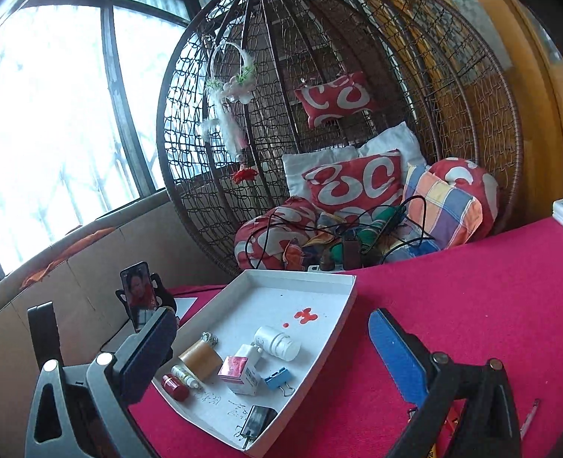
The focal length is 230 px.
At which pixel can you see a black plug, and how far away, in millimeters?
[258,419], 184 millimeters

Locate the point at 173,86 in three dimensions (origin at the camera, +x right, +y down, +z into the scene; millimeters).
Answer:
(-318, -436, 543)

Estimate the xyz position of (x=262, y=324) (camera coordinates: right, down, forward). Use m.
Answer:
(-0.032, 0.163, 0.370)

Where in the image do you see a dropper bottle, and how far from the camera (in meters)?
[185,376], 0.267 meters

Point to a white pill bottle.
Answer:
[277, 342]

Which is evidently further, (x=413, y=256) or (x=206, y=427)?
(x=413, y=256)

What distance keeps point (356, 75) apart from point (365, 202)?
0.525 metres

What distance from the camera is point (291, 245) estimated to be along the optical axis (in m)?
0.548

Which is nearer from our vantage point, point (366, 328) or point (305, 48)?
point (366, 328)

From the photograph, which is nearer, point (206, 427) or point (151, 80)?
point (206, 427)

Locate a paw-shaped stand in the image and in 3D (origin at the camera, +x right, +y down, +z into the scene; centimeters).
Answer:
[163,295], at (-24.9, 13.8, 42.7)

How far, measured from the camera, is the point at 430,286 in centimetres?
30.5

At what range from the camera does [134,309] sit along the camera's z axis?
375mm

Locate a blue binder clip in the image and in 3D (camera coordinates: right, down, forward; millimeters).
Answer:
(277, 378), at (-4, 183, 241)

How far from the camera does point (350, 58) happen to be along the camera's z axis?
0.735m

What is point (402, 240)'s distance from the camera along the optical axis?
19.97 inches

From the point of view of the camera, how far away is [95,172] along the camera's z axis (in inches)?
24.89

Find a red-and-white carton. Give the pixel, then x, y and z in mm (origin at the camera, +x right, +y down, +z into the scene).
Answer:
(241, 374), at (-44, 166, 223)

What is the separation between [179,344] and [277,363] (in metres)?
0.182

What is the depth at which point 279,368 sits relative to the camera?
26.9cm

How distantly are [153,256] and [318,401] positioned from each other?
0.624 meters

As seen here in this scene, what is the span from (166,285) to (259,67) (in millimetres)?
885

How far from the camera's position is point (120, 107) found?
652 millimetres
